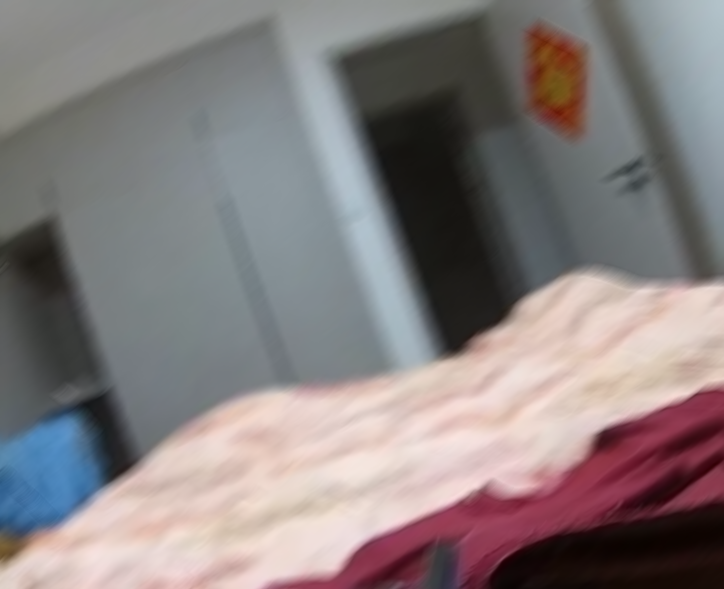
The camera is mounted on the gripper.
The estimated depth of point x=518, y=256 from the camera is 4.60 meters.
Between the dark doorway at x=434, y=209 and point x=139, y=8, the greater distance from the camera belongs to the dark doorway at x=434, y=209.
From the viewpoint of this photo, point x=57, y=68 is 3.29 meters away.
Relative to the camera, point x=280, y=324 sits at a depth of 3.24 meters.
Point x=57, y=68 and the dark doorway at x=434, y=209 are 2.73 meters apart.
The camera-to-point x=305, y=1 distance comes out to 3.33 meters.
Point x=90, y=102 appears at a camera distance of 3.30 meters.
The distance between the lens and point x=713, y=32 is 2.26 meters.
